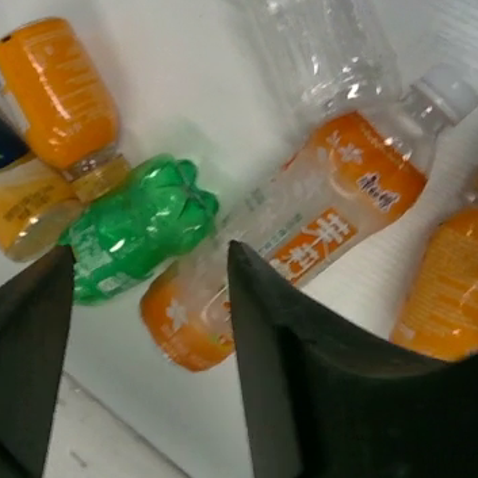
Query: If a detector's box for the orange-capped bottle seen at column 45, row 76 landed squarely on the white cap seen at column 442, row 85, is the box displaced to the left or right of where it belongs?
(A) right
(B) left
Result: A
Query: Which way would a fan aimed from the orange-capped bottle seen at column 45, row 76 at the white cap seen at column 442, row 85 push the air, right or left as seen by the camera?
(A) left
(B) right
Result: B
